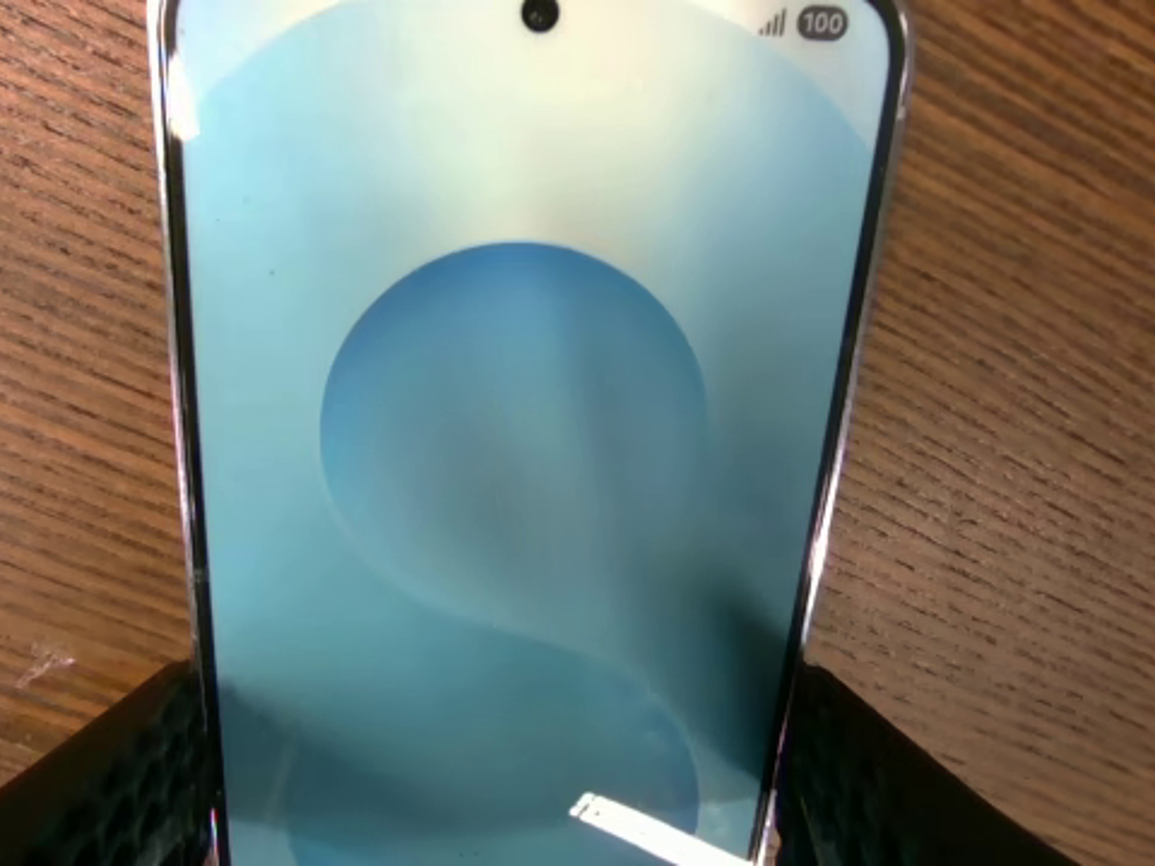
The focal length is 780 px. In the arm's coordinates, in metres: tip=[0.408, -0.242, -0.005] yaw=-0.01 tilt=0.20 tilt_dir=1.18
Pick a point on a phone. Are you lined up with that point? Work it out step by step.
Phone: pixel (523, 203)
Where the gripper would land: (486, 711)
Offset right in the picture: about 0.002 m
Offset up in the picture: about 0.059 m
Picture right, in the arm's axes = (cos(yaw), sin(yaw)) = (cos(-0.01), sin(-0.01)) = (1.000, -0.010)
Picture up, in the arm's axes = (-sin(yaw), cos(yaw)) = (0.010, 1.000)
Move = offset right * picture right + offset up * picture up = 0.002 * (1.000, -0.010) + 0.059 * (0.010, 1.000) = (0.003, 0.059) m
New position = tip + move = (0.408, -0.242) + (0.003, 0.059) = (0.411, -0.183) m
Length of the move = sqrt(0.003^2 + 0.059^2) = 0.059 m
Lined up (within 0.02 m)? 0.059 >= 0.02, so no
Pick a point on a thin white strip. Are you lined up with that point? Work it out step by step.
Thin white strip: pixel (602, 814)
Where the gripper would land: (486, 711)
Offset right in the picture: about 0.014 m
Offset up in the picture: about -0.011 m
Picture right, in the arm's axes = (cos(yaw), sin(yaw)) = (cos(-0.01), sin(-0.01)) = (1.000, -0.010)
Picture up, in the arm's axes = (-sin(yaw), cos(yaw)) = (0.010, 1.000)
Move = offset right * picture right + offset up * picture up = 0.014 * (1.000, -0.010) + (-0.011) * (0.010, 1.000) = (0.014, -0.011) m
New position = tip + move = (0.408, -0.242) + (0.014, -0.011) = (0.422, -0.253) m
Length of the move = sqrt(0.014^2 + (-0.011)^2) = 0.018 m
Lined up (within 0.02 m)? 0.018 < 0.02, so yes
